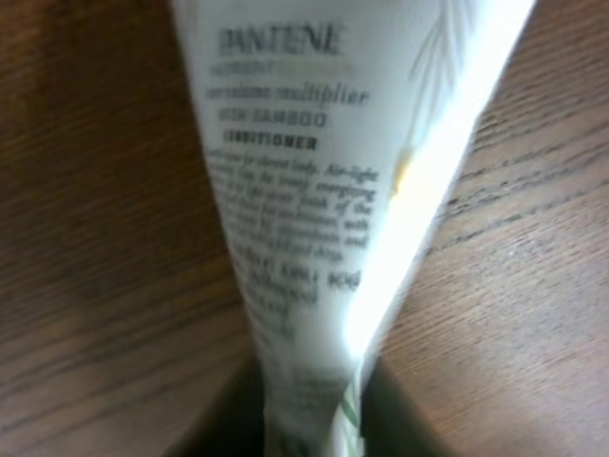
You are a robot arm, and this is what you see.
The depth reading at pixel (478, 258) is 0.140 m.
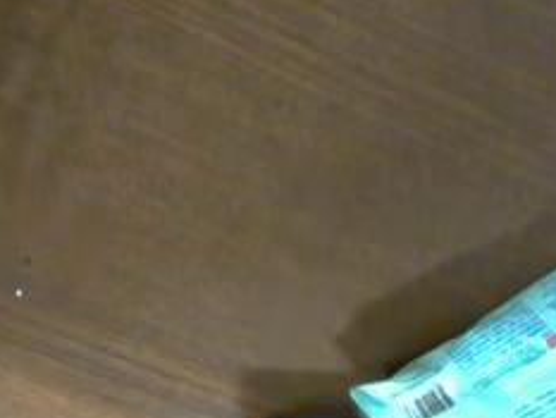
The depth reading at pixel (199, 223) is 0.366 m.
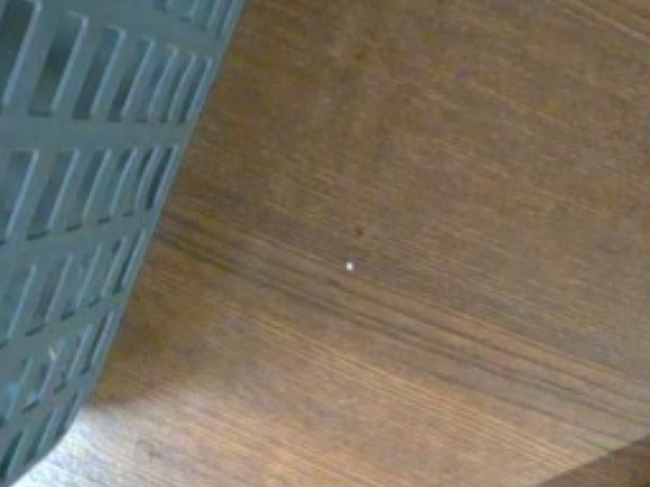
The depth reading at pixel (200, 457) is 0.399 m.
